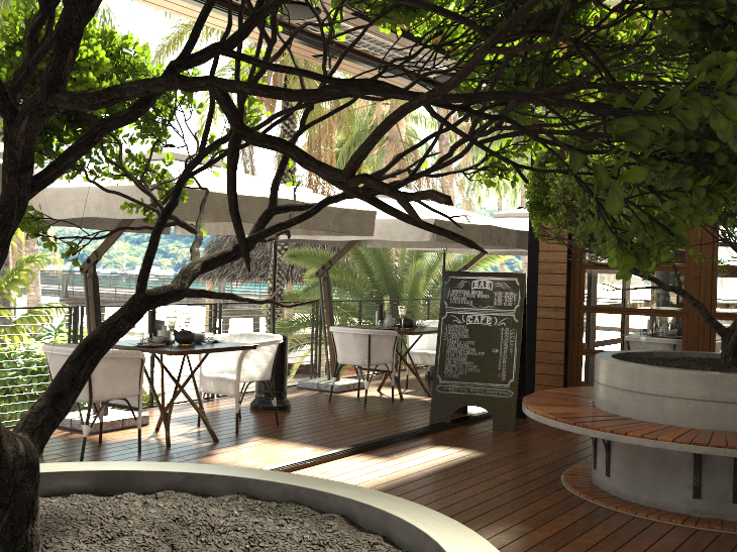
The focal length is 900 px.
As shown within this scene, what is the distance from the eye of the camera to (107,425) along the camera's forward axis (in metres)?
7.21

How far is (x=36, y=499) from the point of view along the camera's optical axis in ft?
4.95

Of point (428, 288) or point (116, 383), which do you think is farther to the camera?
point (428, 288)

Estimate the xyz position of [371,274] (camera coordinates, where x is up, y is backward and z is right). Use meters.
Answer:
(0.02, -17.11, 0.05)

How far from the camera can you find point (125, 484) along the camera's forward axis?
7.55ft

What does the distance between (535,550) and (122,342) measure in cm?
381

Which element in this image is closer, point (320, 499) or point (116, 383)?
point (320, 499)

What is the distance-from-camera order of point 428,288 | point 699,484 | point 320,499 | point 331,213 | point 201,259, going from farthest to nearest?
point 428,288 > point 331,213 > point 699,484 > point 320,499 > point 201,259

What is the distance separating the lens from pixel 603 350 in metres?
9.24

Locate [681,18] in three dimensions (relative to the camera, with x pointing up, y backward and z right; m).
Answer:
(0.45, -1.57, 0.55)

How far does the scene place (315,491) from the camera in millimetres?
2172

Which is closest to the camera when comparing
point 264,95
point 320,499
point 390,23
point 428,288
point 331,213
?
point 264,95

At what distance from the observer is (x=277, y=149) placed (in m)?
0.81

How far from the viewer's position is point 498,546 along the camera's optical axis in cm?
456

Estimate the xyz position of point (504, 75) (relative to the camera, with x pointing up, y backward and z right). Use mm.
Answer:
(475, -2123, 321)

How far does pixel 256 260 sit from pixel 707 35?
80.2ft

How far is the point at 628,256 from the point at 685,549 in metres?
3.85

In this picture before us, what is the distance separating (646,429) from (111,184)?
3.61 m

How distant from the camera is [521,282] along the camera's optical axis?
8.19 meters

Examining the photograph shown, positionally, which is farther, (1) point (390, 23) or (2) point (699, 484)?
(2) point (699, 484)

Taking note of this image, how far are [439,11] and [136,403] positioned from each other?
5.73 meters

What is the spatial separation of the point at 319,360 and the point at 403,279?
5688 mm

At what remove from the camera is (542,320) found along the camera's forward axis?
946 centimetres
